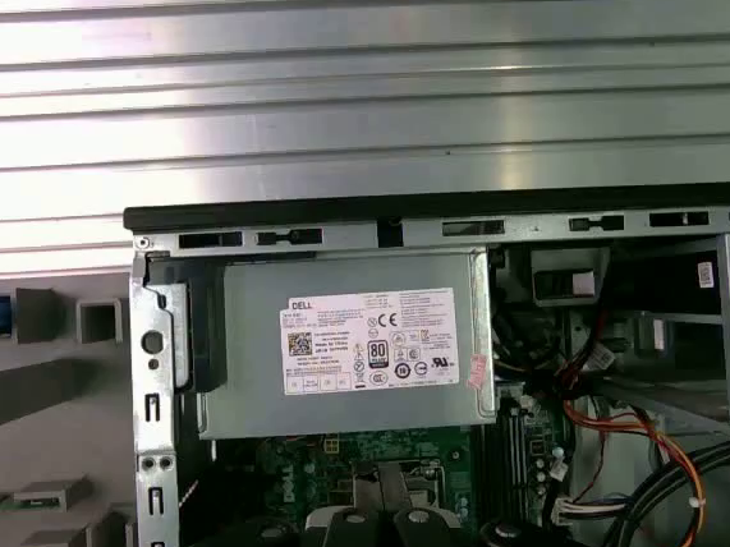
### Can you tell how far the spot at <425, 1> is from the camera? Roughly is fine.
40cm

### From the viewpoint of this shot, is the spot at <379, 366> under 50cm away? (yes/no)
yes

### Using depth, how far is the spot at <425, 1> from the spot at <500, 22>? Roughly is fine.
6cm

